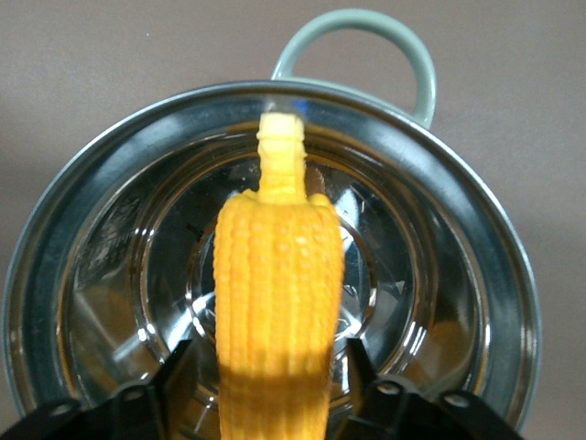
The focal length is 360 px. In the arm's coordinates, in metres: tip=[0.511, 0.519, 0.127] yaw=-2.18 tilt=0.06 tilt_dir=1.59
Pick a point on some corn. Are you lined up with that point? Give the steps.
Corn: pixel (276, 303)
Spot straight below the gripper: (271, 350)
Error right in the picture ≈ 0.005 m
Error up in the picture ≈ 0.028 m
Picture right, in the arm's axes = (cos(yaw), sin(yaw)) = (cos(-2.18), sin(-2.18)) = (-0.572, -0.820)
Picture up, in the arm's axes = (-sin(yaw), cos(yaw)) = (0.820, -0.572)
Move = error right × picture right + error up × picture up = 0.005 × (-0.572, -0.820) + 0.028 × (0.820, -0.572) = (0.020, -0.020) m
Target = tip + move = (0.511, 0.519) + (0.020, -0.020) = (0.531, 0.499) m
Length of the move = √(0.020² + (-0.020)²) = 0.028 m
Lined up (within 0.02 m)? 0.028 ≥ 0.02, so no
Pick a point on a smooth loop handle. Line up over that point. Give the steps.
Smooth loop handle: pixel (358, 50)
Spot straight below the gripper: (271, 350)
Error right in the picture ≈ 0.054 m
Error up in the picture ≈ 0.167 m
Picture right, in the arm's axes = (cos(yaw), sin(yaw)) = (cos(-2.18), sin(-2.18)) = (-0.572, -0.820)
Picture up, in the arm's axes = (-sin(yaw), cos(yaw)) = (0.820, -0.572)
Move = error right × picture right + error up × picture up = 0.054 × (-0.572, -0.820) + 0.167 × (0.820, -0.572) = (0.106, -0.140) m
Target = tip + move = (0.511, 0.519) + (0.106, -0.140) = (0.617, 0.379) m
Length of the move = √(0.106² + (-0.140)²) = 0.176 m
Lined up before moving (within 0.02 m)? 0.176 ≥ 0.02, so no
